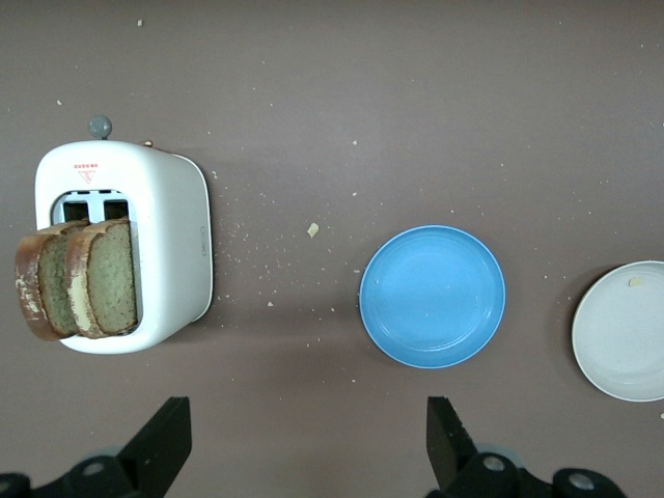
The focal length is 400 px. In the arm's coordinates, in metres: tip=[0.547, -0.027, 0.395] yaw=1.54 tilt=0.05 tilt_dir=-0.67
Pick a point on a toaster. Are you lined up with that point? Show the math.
Toaster: at (98, 181)
Spot straight below the gripper: (336, 261)
Offset right in the picture ≈ -0.232 m
Offset up in the picture ≈ 0.108 m
Picture right, in the arm's axes = (cos(yaw), sin(yaw)) = (cos(1.54), sin(1.54)) = (0.031, 1.000)
Picture up, in the arm's axes = (-sin(yaw), cos(yaw)) = (-1.000, 0.031)
Move = offset right * picture right + offset up * picture up = -0.232 * (0.031, 1.000) + 0.108 * (-1.000, 0.031) = (-0.115, -0.229) m
Goal = tip + move = (0.547, -0.027) + (-0.115, -0.229) = (0.432, -0.256) m
Distance to move = sqrt((-0.115)^2 + (-0.229)^2) = 0.256 m
Lined up (within 0.02 m)? 0.256 >= 0.02, so no
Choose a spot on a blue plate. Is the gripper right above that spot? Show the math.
Blue plate: at (432, 289)
Spot straight below the gripper: (336, 261)
Offset right in the picture ≈ 0.133 m
Offset up in the picture ≈ -0.041 m
Picture right, in the arm's axes = (cos(yaw), sin(yaw)) = (cos(1.54), sin(1.54)) = (0.031, 1.000)
Picture up, in the arm's axes = (-sin(yaw), cos(yaw)) = (-1.000, 0.031)
Move = offset right * picture right + offset up * picture up = 0.133 * (0.031, 1.000) + (-0.041) * (-1.000, 0.031) = (0.045, 0.132) m
Goal = tip + move = (0.547, -0.027) + (0.045, 0.132) = (0.592, 0.105) m
Distance to move = sqrt(0.045^2 + 0.132^2) = 0.139 m
Lined up (within 0.02 m)? 0.139 >= 0.02, so no
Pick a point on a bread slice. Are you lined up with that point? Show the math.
Bread slice: at (43, 249)
Spot straight below the gripper: (336, 261)
Offset right in the picture ≈ -0.248 m
Offset up in the picture ≈ 0.046 m
Picture right, in the arm's axes = (cos(yaw), sin(yaw)) = (cos(1.54), sin(1.54)) = (0.031, 1.000)
Picture up, in the arm's axes = (-sin(yaw), cos(yaw)) = (-1.000, 0.031)
Move = offset right * picture right + offset up * picture up = -0.248 * (0.031, 1.000) + 0.046 * (-1.000, 0.031) = (-0.054, -0.247) m
Goal = tip + move = (0.547, -0.027) + (-0.054, -0.247) = (0.493, -0.274) m
Distance to move = sqrt((-0.054)^2 + (-0.247)^2) = 0.253 m
Lined up (within 0.02 m)? 0.253 >= 0.02, so no
